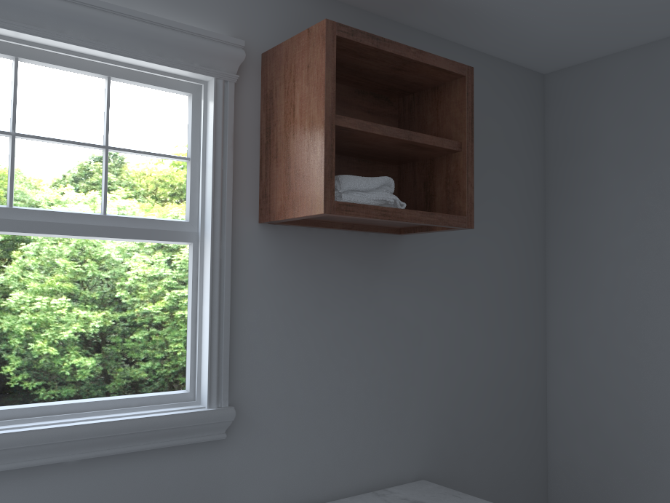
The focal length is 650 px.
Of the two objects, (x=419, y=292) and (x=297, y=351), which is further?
(x=419, y=292)

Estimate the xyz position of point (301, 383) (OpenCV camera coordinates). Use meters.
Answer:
(-0.11, 0.45, 2.19)

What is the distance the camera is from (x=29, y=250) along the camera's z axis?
13.0 metres

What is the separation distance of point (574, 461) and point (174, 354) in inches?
460

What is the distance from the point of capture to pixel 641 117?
2.74 m

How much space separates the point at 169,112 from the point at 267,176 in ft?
44.9

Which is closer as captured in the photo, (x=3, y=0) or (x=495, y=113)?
(x=3, y=0)

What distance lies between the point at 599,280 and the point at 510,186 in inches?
22.3

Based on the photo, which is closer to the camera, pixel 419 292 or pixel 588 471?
pixel 419 292

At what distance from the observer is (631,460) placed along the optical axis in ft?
8.89

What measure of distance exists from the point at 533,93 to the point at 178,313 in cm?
1179

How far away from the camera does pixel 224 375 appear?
6.50ft

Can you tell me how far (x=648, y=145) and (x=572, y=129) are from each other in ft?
1.23

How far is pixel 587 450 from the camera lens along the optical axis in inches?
113

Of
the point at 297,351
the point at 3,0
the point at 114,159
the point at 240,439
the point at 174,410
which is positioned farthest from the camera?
the point at 114,159

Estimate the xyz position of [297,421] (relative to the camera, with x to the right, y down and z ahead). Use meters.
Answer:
(-0.13, 0.57, 2.17)

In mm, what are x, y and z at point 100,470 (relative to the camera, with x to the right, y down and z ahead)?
(-647, 603, 1766)

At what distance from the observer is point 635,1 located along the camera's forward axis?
2.35 metres

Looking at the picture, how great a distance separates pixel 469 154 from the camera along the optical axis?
223 cm

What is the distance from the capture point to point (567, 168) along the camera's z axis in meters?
3.01

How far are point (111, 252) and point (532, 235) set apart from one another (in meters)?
12.1

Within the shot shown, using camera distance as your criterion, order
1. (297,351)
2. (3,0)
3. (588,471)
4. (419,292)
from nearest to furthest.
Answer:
(3,0) → (297,351) → (419,292) → (588,471)

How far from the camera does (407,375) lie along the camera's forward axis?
2.49 metres
